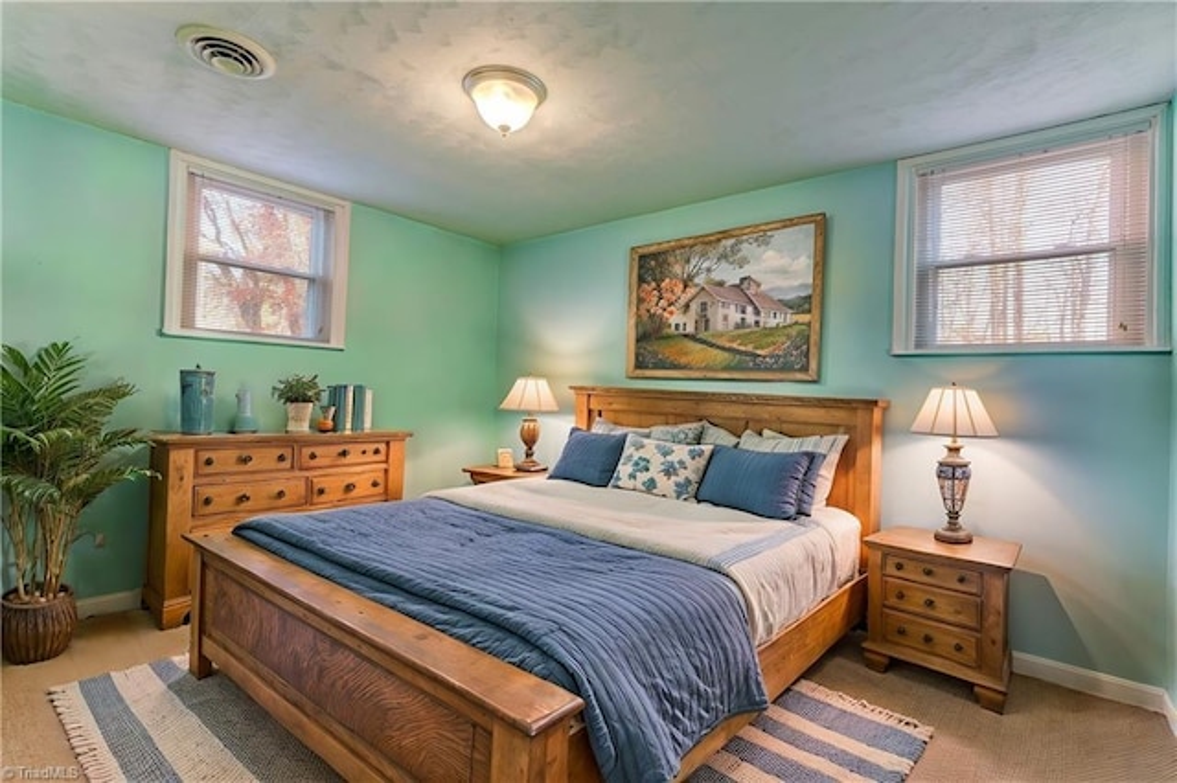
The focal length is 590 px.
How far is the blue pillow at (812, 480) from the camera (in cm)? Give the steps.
Endpoints: (815, 451), (806, 516)
Real span: about 31.6 cm
Apparent span = sqrt((815 - 806)^2 + (516 - 451)^2) = 66 px
Distance = focal length * real span / apparent span = 590 * 31.6 / 66 = 282.5 cm
